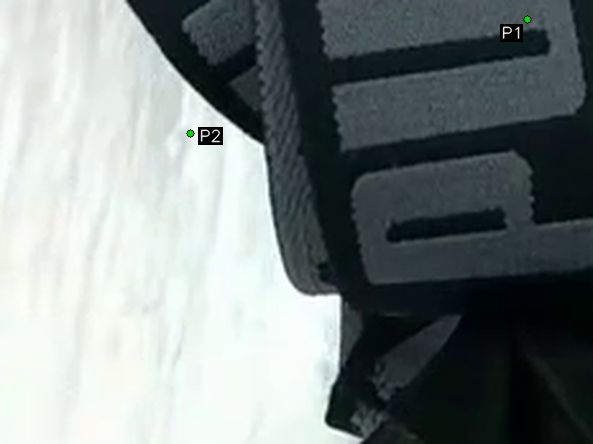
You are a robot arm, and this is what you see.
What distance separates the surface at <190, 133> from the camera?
Estimated at 14.5 centimeters.
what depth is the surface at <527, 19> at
9.6 centimeters or so.
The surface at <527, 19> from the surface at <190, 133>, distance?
About 6.7 centimeters.
